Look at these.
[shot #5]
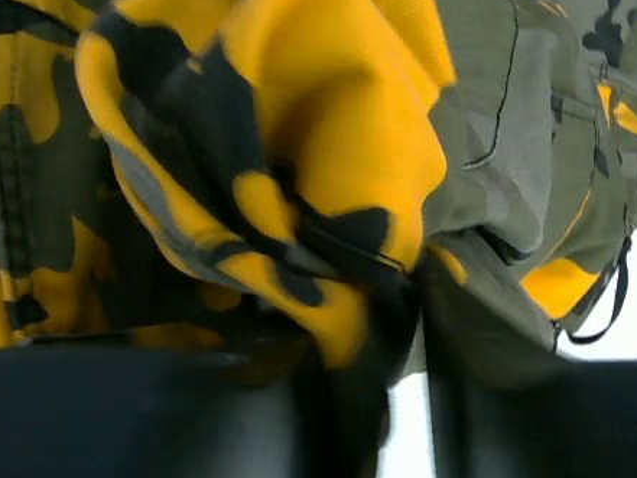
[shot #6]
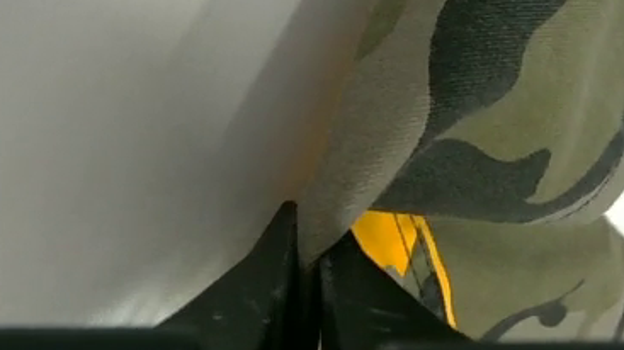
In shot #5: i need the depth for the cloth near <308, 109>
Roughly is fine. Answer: Approximately 110 millimetres.
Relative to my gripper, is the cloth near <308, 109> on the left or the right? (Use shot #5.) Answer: Should be left.
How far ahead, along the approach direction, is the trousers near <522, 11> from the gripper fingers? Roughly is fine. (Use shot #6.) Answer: The trousers near <522, 11>: 19 millimetres.
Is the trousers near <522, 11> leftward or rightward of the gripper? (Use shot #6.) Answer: The answer is right.
